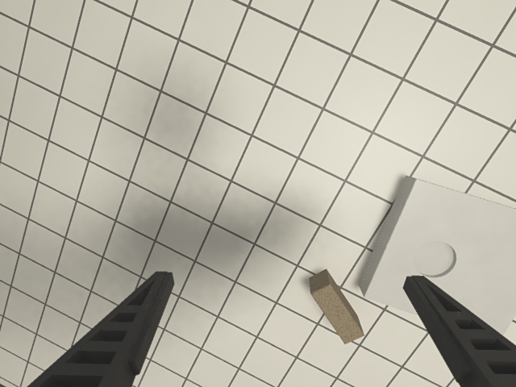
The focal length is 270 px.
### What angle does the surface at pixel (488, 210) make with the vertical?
approximately 90 degrees

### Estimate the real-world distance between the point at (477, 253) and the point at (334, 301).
approximately 5 in

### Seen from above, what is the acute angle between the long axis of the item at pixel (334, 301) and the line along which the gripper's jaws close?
approximately 56 degrees

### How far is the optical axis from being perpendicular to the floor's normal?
approximately 76 degrees

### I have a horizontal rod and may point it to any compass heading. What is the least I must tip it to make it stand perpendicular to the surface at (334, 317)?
approximately 90 degrees

